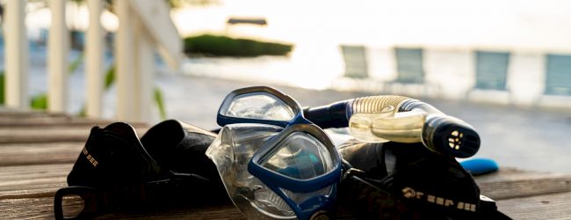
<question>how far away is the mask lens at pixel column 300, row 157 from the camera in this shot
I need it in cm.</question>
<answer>105.2 cm or so.</answer>
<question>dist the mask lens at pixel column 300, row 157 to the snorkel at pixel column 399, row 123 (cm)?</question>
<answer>About 10.5 cm.</answer>
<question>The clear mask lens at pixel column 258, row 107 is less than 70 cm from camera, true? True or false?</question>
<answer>False.</answer>
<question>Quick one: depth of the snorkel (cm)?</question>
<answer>That's 105.4 cm.</answer>
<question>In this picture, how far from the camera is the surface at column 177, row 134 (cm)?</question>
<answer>Close to 130.7 cm.</answer>
